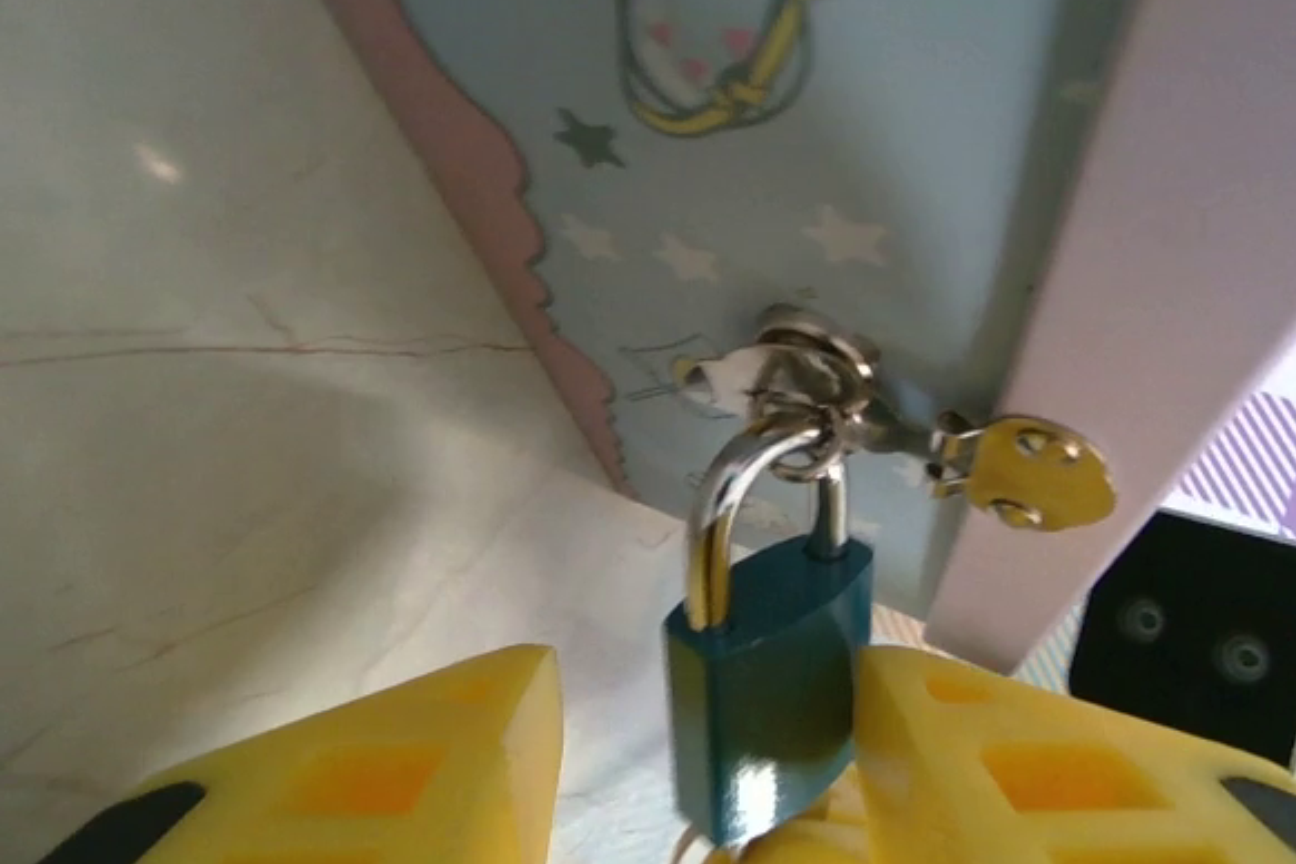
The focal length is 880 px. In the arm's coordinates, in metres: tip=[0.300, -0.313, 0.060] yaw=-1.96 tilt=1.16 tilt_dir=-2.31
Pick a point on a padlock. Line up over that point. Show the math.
Padlock: pixel (769, 680)
Spot straight below the gripper: (396, 554)
Gap right in the picture ≈ 0.000 m
Gap up in the picture ≈ 0.007 m, ignoring height (the point only appears below the landing spot because of the viewpoint)
Picture right, in the arm's axes = (cos(yaw), sin(yaw)) = (cos(-1.96), sin(-1.96)) = (-0.379, -0.925)
Picture up, in the arm's axes = (-sin(yaw), cos(yaw)) = (0.925, -0.379)
Move = gap right × picture right + gap up × picture up = 0.000 × (-0.379, -0.925) + 0.007 × (0.925, -0.379) = (0.006, -0.003) m
Target = tip + move = (0.300, -0.313) + (0.006, -0.003) = (0.306, -0.316) m
Length of the move = √(0.006² + (-0.003)²) = 0.007 m
Lined up to begin with (within 0.02 m)? 0.007 < 0.02, so yes
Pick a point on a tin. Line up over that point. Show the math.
Tin: pixel (891, 90)
Spot straight below the gripper: (396, 554)
Gap right in the picture ≈ 0.012 m
Gap up in the picture ≈ 0.065 m
Picture right, in the arm's axes = (cos(yaw), sin(yaw)) = (cos(-1.96), sin(-1.96)) = (-0.379, -0.925)
Picture up, in the arm's axes = (-sin(yaw), cos(yaw)) = (0.925, -0.379)
Move = gap right × picture right + gap up × picture up = 0.012 × (-0.379, -0.925) + 0.065 × (0.925, -0.379) = (0.056, -0.036) m
Target = tip + move = (0.300, -0.313) + (0.056, -0.036) = (0.356, -0.349) m
Length of the move = √(0.056² + (-0.036)²) = 0.067 m
Lined up to begin with (within 0.02 m)? 0.067 ≥ 0.02, so no
